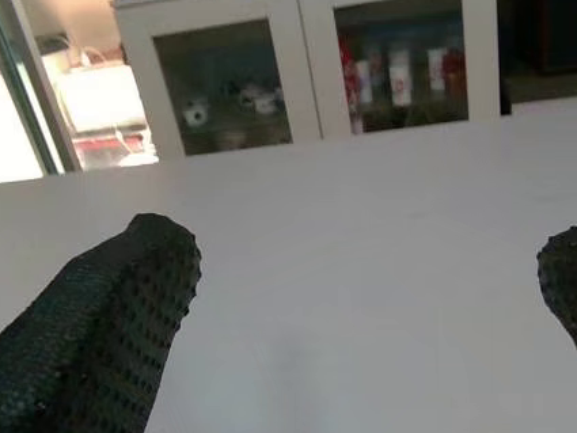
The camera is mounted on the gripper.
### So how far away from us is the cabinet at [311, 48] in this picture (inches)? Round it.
38 in

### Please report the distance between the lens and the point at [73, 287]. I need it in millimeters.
75 mm

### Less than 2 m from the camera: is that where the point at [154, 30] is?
yes

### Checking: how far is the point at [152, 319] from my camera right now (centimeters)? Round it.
9 cm

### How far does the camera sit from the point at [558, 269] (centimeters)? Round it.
10 cm

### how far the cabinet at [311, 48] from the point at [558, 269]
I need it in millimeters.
934 mm

